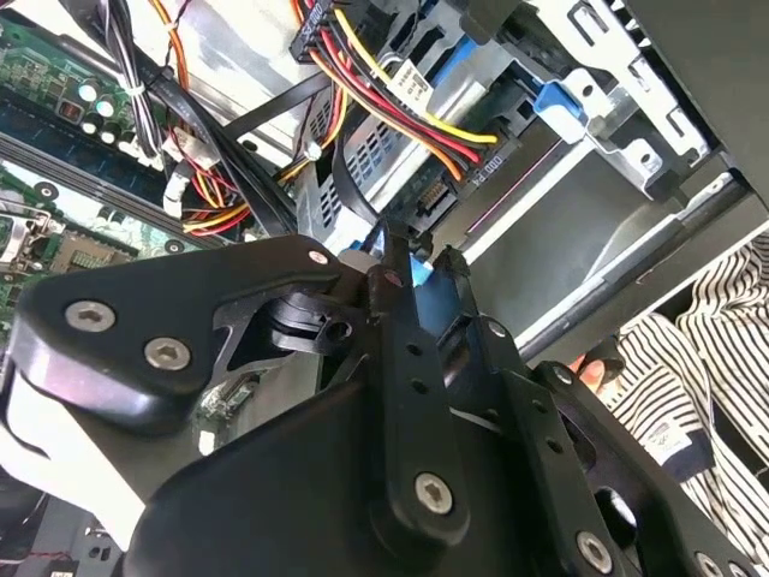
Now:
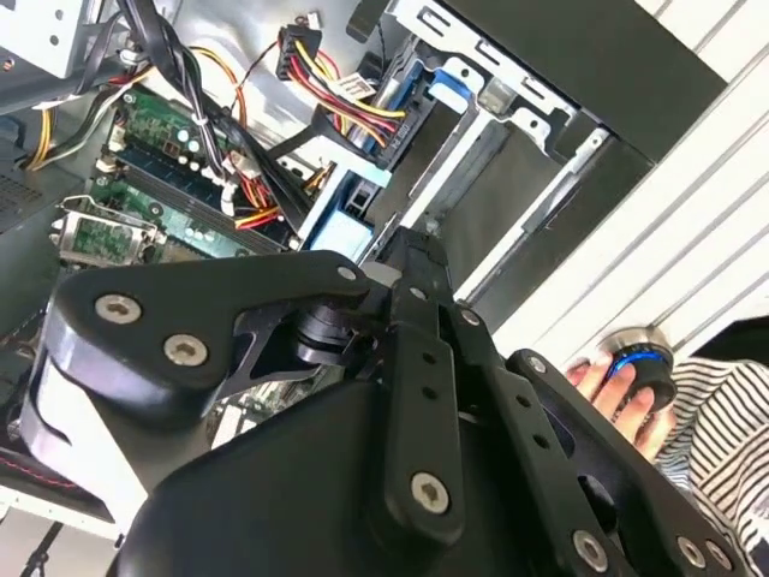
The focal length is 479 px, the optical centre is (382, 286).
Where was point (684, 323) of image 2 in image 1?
hidden
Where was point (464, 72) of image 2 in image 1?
[587, 90]
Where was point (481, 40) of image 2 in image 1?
[639, 56]
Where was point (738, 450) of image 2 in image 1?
[634, 390]
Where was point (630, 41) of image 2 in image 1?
out of view
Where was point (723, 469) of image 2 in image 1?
[621, 407]
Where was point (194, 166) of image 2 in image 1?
[106, 137]
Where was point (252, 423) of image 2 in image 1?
hidden
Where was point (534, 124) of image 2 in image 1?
[645, 158]
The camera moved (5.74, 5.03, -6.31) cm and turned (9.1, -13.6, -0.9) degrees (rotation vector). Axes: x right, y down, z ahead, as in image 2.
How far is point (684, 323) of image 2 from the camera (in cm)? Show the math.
Match in image 1: hidden, so can't triangulate
Depth ≈ 44.2 cm
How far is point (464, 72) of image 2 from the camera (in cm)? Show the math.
Match in image 1: (587, 90)
Lens distortion: small
Without the rotation = (587, 90) rotated by (-9.1, 13.6, 0.9) degrees = (726, 158)
Shift in x = 726 - 464 = 262 px
Pixels from centre = 726 - 382 = 344 px
Depth = (focal length * move right - pixels from centre * move ahead) / shift = (479 * 5.74 - 344 * (-6.31)) / 262 = (2749.46 - (-2170.64)) / 262 = 4920.1 / 262 = 18.8 cm
